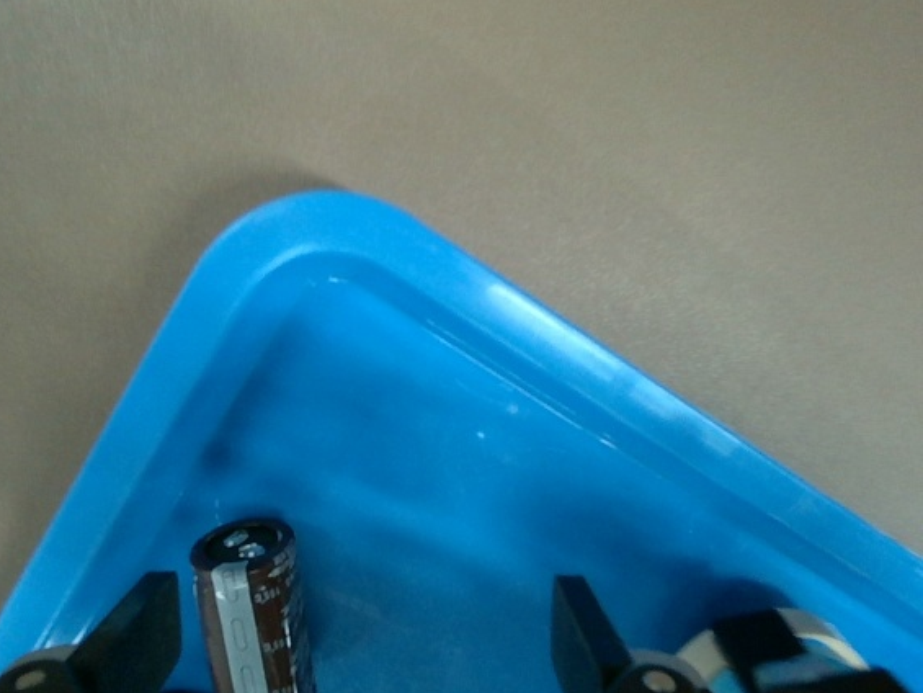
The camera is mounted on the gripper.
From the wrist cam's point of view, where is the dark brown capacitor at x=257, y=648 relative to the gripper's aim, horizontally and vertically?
left: 3.0 centimetres and down: 1.5 centimetres
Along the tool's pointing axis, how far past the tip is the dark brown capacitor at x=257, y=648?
roughly 0.7 centimetres
